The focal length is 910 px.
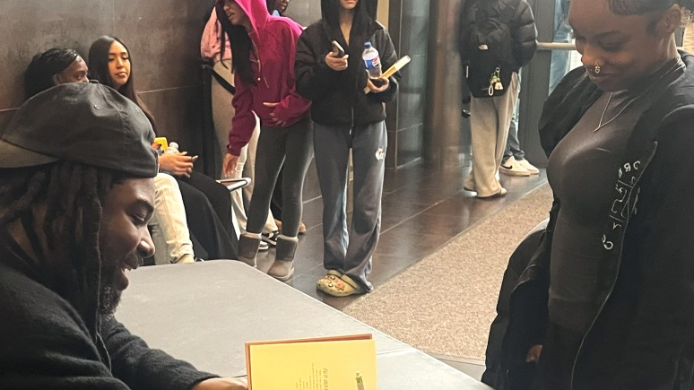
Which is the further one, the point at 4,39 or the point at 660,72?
the point at 4,39

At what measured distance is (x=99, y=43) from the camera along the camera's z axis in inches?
169

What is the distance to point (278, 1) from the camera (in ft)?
17.2

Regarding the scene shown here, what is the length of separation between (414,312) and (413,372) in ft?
8.46

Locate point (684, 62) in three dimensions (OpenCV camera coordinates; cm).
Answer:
(61, -24, 166)

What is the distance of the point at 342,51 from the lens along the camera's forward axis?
4283 mm

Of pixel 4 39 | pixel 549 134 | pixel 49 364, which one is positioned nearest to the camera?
pixel 49 364

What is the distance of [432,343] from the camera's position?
3.98 meters

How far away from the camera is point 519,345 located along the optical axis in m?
1.86

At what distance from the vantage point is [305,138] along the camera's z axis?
4.64 meters

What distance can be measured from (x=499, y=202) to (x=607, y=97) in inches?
199

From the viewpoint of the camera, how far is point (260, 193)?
15.6ft

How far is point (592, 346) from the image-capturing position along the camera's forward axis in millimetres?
1607

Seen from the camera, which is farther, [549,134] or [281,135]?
[281,135]

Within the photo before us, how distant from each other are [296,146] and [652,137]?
3209 millimetres

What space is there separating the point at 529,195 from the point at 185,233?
3.75 m

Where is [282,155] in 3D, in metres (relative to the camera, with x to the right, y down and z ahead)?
(-0.33, -0.21, 4.72)

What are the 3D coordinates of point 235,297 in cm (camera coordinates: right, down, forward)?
(-28, 25, 225)

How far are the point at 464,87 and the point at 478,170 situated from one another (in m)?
1.34

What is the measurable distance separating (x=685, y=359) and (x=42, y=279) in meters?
1.05

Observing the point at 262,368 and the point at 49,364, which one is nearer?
the point at 49,364

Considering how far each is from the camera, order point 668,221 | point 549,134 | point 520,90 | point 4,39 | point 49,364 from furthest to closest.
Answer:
point 520,90, point 4,39, point 549,134, point 668,221, point 49,364

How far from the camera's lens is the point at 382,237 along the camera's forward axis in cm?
569
